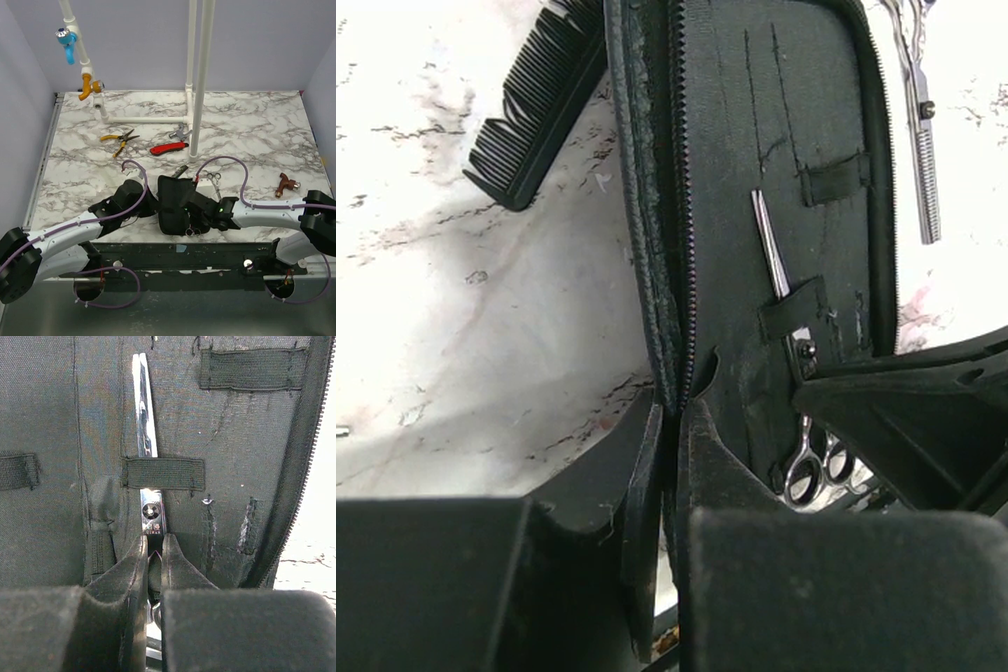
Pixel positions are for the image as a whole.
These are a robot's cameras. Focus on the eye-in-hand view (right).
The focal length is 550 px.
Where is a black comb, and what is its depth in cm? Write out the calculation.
Pixel: (537, 98)
Edge pixels: (505, 78), (577, 116)
Size in the image = sqrt((577 - 505)**2 + (116 - 78)**2) = 81 px
Real size ~ 2.3 cm
Depth = focal length * real size / size in the image = 550 * 2.3 / 81 = 15.6 cm
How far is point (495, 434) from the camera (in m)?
0.172
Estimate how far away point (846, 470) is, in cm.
28.4
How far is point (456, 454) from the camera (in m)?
0.165
